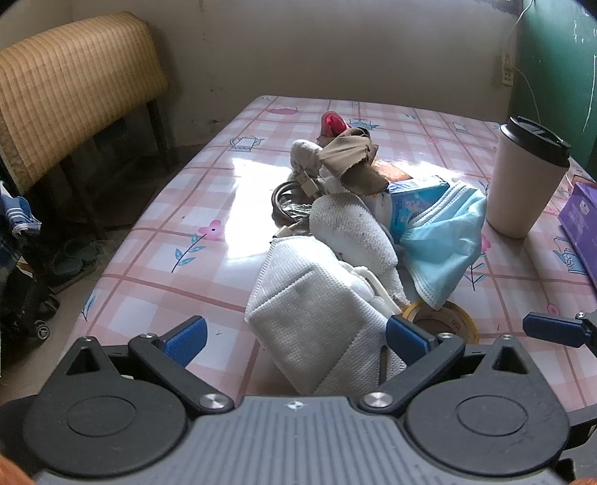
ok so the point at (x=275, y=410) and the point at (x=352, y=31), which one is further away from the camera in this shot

the point at (x=352, y=31)

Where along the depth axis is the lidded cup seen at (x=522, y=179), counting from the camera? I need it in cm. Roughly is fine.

19 centimetres

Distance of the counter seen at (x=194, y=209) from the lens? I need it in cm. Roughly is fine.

28 centimetres

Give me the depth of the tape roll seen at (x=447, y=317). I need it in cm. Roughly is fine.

17 centimetres

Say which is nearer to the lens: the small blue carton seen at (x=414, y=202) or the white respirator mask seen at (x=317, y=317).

the white respirator mask

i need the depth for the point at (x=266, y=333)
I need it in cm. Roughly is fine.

15 centimetres

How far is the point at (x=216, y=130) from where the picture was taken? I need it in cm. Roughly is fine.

117 centimetres

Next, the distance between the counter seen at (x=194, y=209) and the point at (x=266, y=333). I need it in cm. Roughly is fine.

18 centimetres

